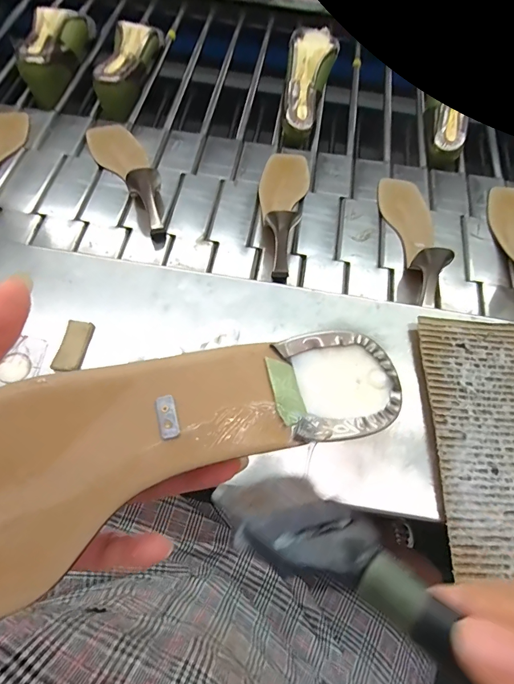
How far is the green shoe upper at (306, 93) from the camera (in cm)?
67.8
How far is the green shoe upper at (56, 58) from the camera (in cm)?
69.7
